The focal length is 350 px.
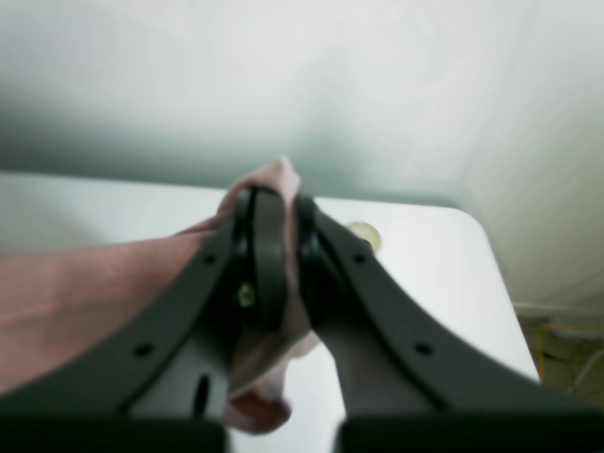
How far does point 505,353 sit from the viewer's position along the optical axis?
50.8cm

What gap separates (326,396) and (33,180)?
54.6cm

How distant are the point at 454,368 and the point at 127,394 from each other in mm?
50

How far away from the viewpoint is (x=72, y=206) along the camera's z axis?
51.1 cm

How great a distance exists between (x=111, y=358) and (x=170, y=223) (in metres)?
0.504

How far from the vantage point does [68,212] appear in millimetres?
505

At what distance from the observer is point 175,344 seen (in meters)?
0.059

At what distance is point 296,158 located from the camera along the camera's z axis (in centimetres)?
64.0

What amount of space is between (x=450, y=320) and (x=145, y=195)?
0.510 metres

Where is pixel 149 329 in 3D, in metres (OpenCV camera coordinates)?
(-0.028, 0.019, 0.062)

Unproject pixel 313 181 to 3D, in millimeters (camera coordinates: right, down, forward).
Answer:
(22, -89, 689)

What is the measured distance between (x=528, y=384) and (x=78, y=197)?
61.0cm

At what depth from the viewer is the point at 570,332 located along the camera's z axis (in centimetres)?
144.7

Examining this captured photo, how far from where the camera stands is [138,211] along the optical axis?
528 millimetres

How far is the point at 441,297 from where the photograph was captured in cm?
53.9

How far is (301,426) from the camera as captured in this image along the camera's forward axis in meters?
0.418

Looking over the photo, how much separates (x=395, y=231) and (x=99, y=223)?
18.58 inches

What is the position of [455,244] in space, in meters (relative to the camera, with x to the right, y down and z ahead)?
(0.261, 0.031, 0.602)
